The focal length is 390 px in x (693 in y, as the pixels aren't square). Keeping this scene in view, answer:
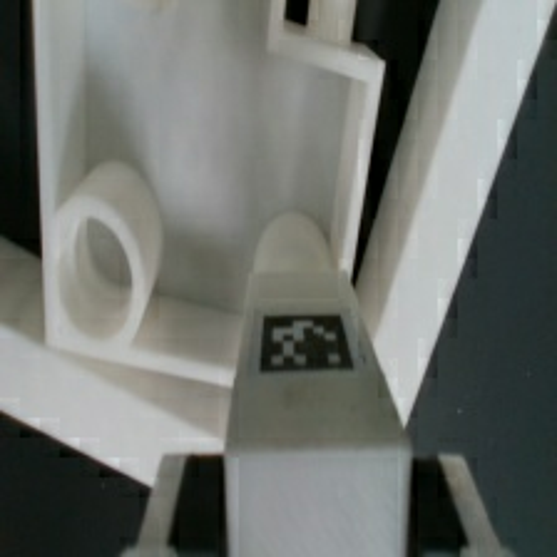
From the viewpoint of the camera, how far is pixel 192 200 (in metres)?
0.152

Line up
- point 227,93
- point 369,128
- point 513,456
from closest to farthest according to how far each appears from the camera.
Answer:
1. point 369,128
2. point 227,93
3. point 513,456

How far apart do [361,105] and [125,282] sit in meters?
0.098

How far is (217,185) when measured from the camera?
5.93 inches

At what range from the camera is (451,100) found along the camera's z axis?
117 millimetres

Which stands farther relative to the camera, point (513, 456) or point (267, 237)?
point (513, 456)

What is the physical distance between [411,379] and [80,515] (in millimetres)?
157

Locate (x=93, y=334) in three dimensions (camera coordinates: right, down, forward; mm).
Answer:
(-67, 12, 139)

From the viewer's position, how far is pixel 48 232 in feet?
0.417

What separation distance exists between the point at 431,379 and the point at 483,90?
0.270 ft

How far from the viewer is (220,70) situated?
14.1 centimetres

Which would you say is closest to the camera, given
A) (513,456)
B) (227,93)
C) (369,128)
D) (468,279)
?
(369,128)

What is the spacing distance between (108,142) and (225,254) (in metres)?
0.049

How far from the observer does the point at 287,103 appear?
14.4cm

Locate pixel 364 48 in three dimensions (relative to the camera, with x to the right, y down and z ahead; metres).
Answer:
(0.028, -0.044, 0.135)

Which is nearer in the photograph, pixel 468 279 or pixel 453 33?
pixel 453 33

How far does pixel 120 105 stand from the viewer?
5.60 inches

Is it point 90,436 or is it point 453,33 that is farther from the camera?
point 90,436

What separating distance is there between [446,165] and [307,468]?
0.265 ft

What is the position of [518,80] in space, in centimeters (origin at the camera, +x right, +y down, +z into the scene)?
(7.0, -3.2, 11.6)

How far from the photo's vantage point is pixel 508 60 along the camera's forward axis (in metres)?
0.115

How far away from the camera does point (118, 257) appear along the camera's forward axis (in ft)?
0.507
